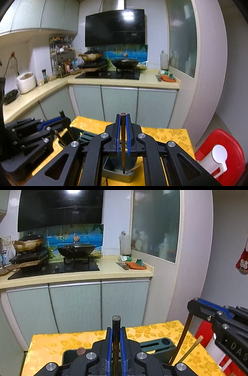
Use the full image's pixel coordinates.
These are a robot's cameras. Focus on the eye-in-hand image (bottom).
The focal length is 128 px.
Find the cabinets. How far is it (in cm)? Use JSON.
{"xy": [73, 306], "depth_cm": 89.7}
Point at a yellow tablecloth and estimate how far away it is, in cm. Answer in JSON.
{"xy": [56, 344], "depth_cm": 40.8}
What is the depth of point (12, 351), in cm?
76.1
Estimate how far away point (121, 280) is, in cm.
90.4
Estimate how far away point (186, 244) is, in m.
0.595
